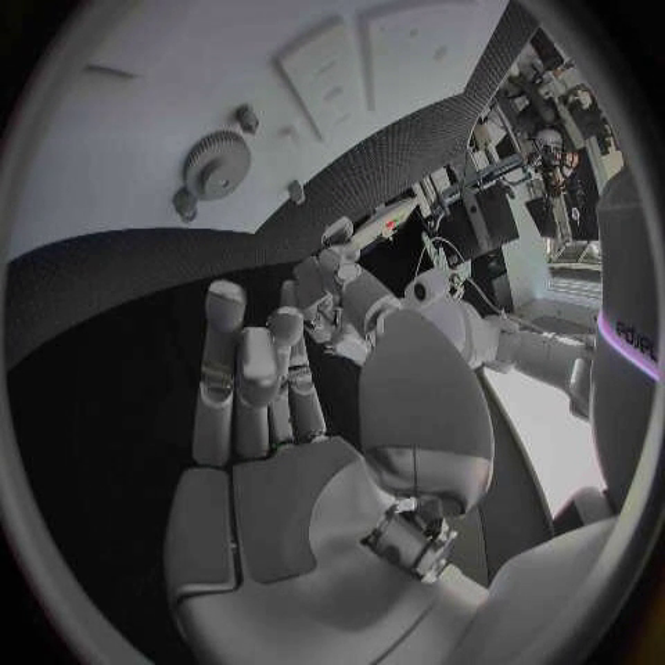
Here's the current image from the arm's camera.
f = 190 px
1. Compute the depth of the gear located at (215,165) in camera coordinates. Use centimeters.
Roughly 10.8 cm.
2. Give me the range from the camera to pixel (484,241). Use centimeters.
Roughly 79.5 cm.
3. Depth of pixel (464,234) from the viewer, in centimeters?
Roughly 89.4 cm.
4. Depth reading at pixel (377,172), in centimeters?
Roughly 32.7 cm.
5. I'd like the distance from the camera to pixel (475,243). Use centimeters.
Roughly 84.8 cm.
